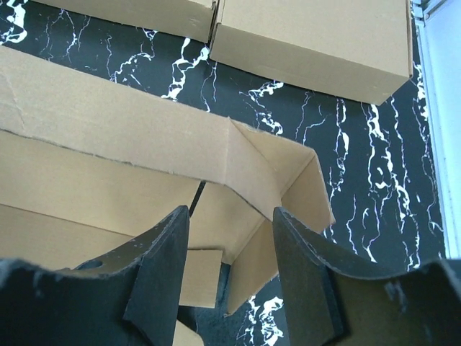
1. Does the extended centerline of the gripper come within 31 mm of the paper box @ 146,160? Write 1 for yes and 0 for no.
0
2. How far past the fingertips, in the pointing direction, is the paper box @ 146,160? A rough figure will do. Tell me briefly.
Approx. 17 mm.
